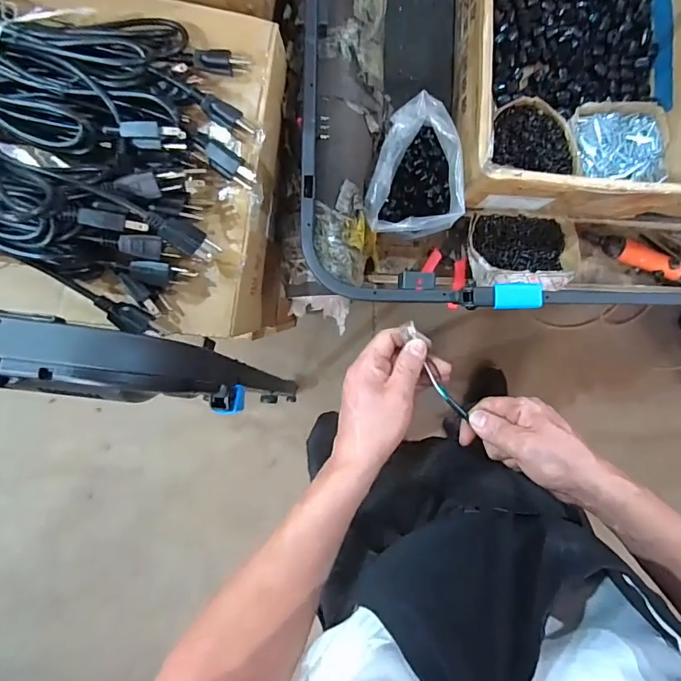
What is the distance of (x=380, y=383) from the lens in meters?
0.451

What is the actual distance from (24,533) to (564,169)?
5.624ft

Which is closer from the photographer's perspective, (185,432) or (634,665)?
(634,665)

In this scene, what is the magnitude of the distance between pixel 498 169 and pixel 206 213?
1.167ft

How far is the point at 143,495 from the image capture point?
154.6cm

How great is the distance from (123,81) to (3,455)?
138.6cm

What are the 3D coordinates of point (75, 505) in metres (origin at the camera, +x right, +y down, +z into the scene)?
(-0.753, 0.460, 1.545)

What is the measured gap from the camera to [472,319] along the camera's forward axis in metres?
1.337

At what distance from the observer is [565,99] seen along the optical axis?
65.8 cm

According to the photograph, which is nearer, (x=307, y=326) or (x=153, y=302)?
(x=153, y=302)

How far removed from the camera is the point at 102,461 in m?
1.526

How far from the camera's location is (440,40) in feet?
2.353

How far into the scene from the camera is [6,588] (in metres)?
1.543

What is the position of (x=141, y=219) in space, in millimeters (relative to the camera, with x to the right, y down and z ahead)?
(-172, -111, 420)

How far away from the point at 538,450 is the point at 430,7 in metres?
0.738

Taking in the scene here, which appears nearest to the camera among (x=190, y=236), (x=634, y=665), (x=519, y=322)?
(x=634, y=665)

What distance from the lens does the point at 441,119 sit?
1.828 ft

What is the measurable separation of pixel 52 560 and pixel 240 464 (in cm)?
59.3

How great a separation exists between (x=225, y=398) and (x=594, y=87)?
73.3 cm

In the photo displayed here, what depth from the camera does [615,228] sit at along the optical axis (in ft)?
2.472

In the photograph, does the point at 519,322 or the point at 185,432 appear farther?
the point at 185,432

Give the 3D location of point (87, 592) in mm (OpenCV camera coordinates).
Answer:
(-712, 710, 1568)

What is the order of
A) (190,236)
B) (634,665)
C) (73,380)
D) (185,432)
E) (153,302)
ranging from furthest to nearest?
(185,432) > (153,302) > (190,236) > (73,380) > (634,665)
